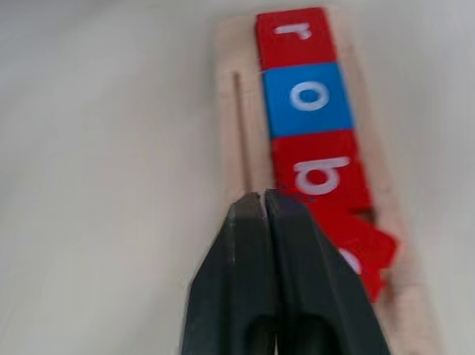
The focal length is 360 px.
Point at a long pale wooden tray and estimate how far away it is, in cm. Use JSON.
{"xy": [403, 307], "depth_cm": 10.7}
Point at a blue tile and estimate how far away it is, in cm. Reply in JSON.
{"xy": [307, 99], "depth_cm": 13.0}
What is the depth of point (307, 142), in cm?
12.3
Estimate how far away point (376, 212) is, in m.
0.115
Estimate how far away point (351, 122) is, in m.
0.125
